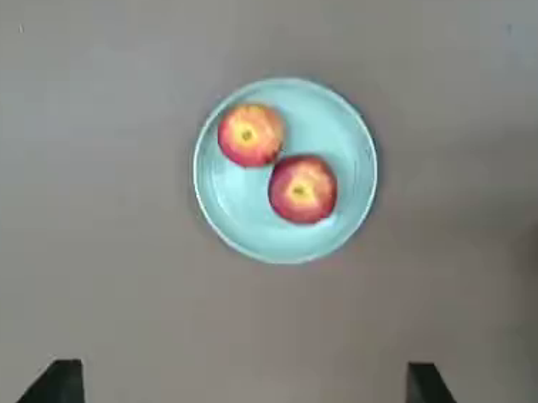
Are the gripper and the apple at pixel (301, 184) aligned to within 50mm? True or false?
Answer: True.
How much further along its pointing direction must the tool tip go to reach the level of the apple at pixel (301, 184), in millimetres? Reply in plain English.
Answer: Ignoring sideways offset, the apple at pixel (301, 184) is ahead of the fingertips along the gripper's pointing direction by 404mm.
